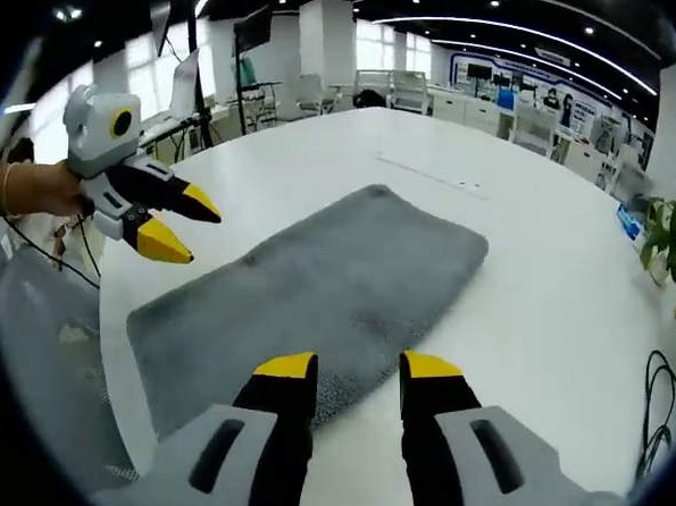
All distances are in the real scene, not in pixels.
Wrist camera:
- Euclidean pixel (316, 301)–pixel (293, 84): 394.6 centimeters
- measured distance pixel (327, 162) to pixel (423, 320): 37.1 centimeters
- pixel (327, 162) distance from viewpoint: 46.0 centimeters
- nearer item, pixel (293, 84) vs pixel (497, 146): Pixel (497, 146)
- depth of pixel (423, 320): 19.0 centimeters
- range to pixel (242, 127): 171.3 centimeters
- depth reading for pixel (316, 301): 20.4 centimeters
